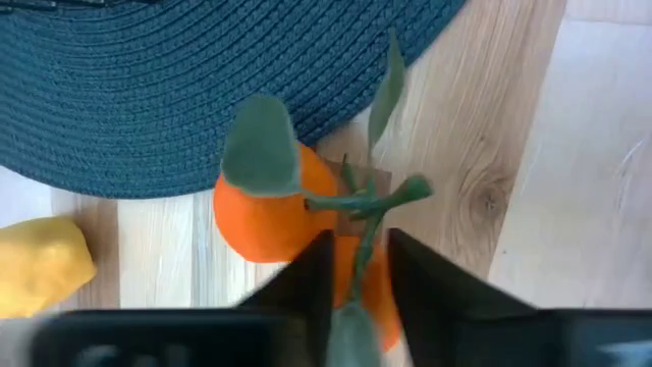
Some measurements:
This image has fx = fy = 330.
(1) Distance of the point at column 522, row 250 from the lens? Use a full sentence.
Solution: The camera's distance to the point at column 522, row 250 comes out to 12.3 centimeters.
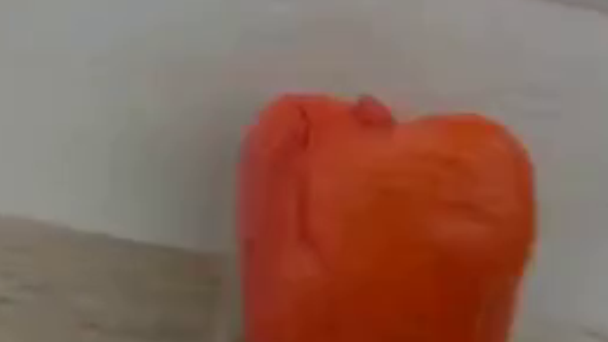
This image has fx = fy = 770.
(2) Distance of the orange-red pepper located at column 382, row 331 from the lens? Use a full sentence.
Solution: The camera's distance to the orange-red pepper located at column 382, row 331 comes out to 7.7 centimeters.
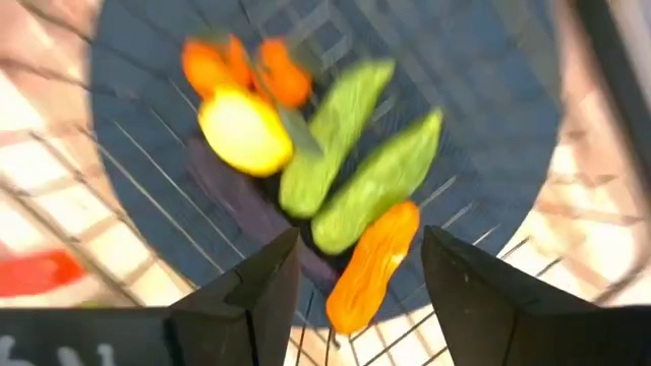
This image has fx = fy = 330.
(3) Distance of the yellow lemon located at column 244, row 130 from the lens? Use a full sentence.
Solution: The camera's distance to the yellow lemon located at column 244, row 130 comes out to 21.5 centimeters.
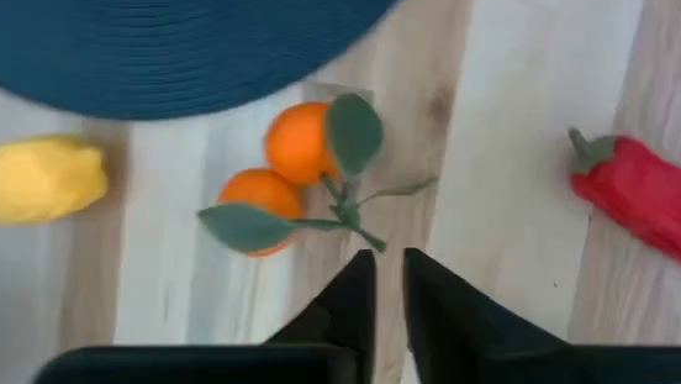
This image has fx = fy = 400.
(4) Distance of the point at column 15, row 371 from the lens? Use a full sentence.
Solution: The camera's distance to the point at column 15, row 371 comes out to 24.8 centimeters.
